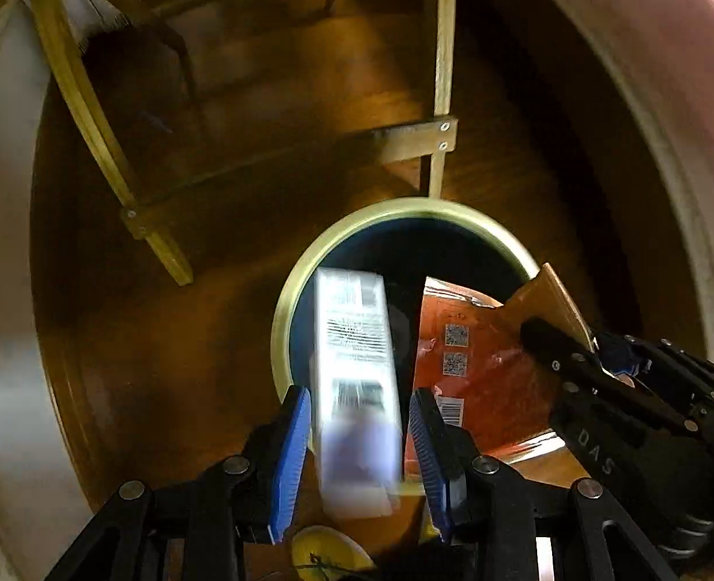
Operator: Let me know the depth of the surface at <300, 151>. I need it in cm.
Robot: 38.5 cm
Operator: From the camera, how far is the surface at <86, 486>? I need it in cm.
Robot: 38.6 cm
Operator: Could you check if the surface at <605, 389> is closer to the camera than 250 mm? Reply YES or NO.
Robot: YES
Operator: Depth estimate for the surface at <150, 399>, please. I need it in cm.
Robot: 47.7 cm
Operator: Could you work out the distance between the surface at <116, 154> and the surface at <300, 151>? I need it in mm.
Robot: 216 mm
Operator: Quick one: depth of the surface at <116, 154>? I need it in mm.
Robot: 308 mm
